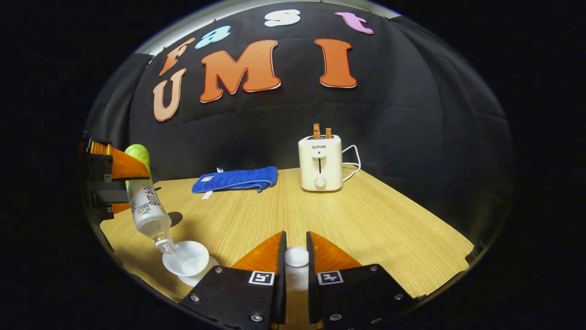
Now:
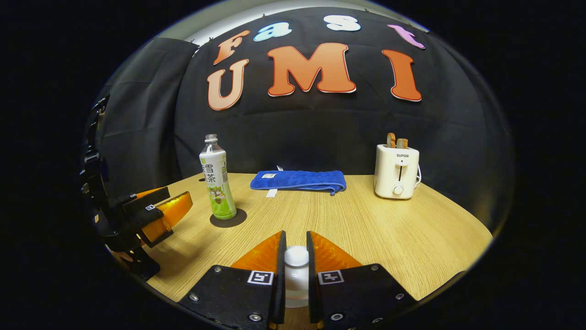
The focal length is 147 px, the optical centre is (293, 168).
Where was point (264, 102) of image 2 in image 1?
[198, 108]
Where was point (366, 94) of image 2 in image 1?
[292, 88]
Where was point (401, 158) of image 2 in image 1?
[318, 149]
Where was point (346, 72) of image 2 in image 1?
[272, 68]
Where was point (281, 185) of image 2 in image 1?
[215, 187]
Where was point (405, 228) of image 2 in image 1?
[321, 223]
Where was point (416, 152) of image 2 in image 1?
[338, 141]
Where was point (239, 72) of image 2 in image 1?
[177, 81]
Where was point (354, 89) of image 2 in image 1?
[279, 84]
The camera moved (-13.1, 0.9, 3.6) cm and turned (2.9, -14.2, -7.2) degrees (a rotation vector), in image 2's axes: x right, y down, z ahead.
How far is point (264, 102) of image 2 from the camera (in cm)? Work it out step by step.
In image 1: (198, 108)
Lens distortion: too large to triangulate
Depth by eye: about 60.1 cm
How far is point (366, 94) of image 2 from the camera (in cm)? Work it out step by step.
In image 1: (292, 88)
Lens distortion: too large to triangulate
Depth by eye: about 48.3 cm
